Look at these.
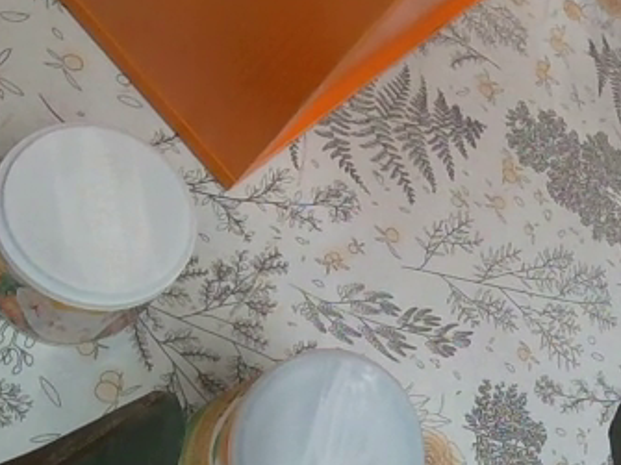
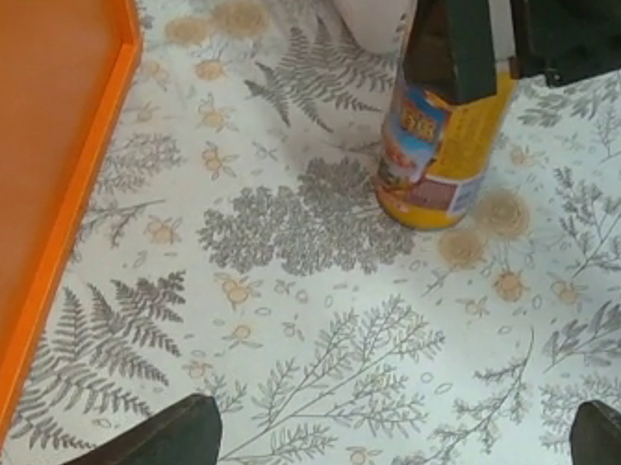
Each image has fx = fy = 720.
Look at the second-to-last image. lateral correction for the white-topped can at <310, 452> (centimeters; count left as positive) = +3
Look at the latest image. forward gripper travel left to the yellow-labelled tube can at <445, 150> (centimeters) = 25
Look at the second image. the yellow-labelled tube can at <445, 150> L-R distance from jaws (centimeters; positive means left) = -3
